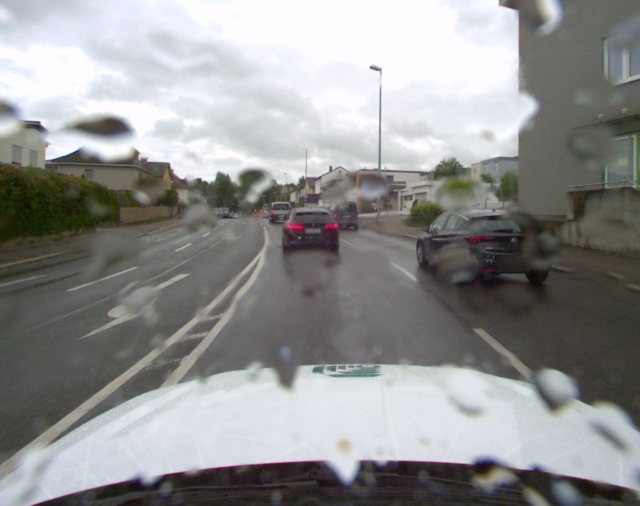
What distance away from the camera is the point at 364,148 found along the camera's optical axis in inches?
1036

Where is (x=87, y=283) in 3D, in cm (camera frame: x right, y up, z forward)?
(-463, -56, 877)

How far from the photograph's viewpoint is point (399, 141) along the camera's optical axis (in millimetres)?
26010

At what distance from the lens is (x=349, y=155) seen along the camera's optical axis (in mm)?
26682

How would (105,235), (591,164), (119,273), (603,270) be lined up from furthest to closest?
(105,235)
(591,164)
(119,273)
(603,270)

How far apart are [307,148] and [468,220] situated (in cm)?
5642

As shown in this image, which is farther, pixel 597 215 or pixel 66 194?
pixel 66 194

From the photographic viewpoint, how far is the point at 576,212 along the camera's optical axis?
12950 mm

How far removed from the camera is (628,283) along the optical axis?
7091 millimetres

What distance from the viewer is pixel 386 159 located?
2633 cm

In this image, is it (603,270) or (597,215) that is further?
(597,215)

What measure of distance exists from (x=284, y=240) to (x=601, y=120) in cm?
1106

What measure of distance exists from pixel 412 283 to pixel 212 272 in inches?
182

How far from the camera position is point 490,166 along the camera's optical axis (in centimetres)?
7617

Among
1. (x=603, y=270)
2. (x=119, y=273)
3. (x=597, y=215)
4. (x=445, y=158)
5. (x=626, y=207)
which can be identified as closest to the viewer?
(x=603, y=270)

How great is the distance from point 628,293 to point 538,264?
1639 mm

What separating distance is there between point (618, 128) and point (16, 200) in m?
20.0

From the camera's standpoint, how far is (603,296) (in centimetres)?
652

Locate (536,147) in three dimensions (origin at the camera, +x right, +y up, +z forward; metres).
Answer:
(8.44, 4.08, 15.55)

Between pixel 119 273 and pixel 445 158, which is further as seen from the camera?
pixel 445 158

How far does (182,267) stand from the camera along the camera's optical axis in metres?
10.8

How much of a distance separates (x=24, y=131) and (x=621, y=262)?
39.4 m

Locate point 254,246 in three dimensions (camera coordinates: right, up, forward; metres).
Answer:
(-2.36, 0.29, 15.56)
